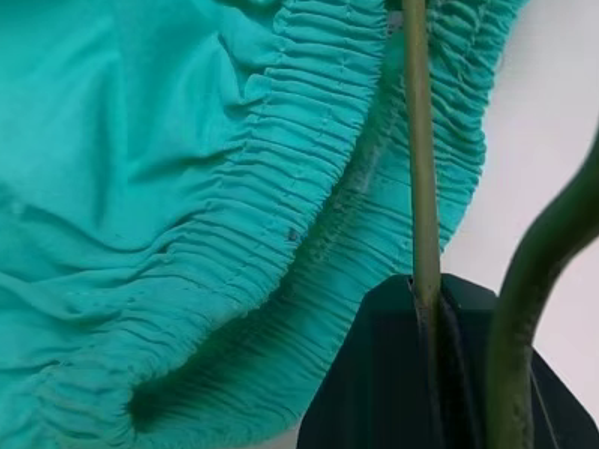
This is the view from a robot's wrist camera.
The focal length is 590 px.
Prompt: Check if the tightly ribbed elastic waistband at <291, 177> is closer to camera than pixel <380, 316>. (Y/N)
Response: N

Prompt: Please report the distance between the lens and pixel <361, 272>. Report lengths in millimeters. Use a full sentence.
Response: In this image, the depth of pixel <361, 272> is roughly 116 mm.

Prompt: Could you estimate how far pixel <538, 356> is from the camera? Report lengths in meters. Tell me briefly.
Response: Looking through the camera, pixel <538, 356> is about 0.068 m away.

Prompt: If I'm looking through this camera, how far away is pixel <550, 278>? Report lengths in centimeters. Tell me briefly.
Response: Looking through the camera, pixel <550, 278> is about 5.8 cm away.

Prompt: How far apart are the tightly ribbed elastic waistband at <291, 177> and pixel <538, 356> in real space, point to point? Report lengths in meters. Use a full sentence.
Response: A string stretched from the tightly ribbed elastic waistband at <291, 177> to pixel <538, 356> would measure 0.053 m.

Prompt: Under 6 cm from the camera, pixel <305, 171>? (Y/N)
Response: N

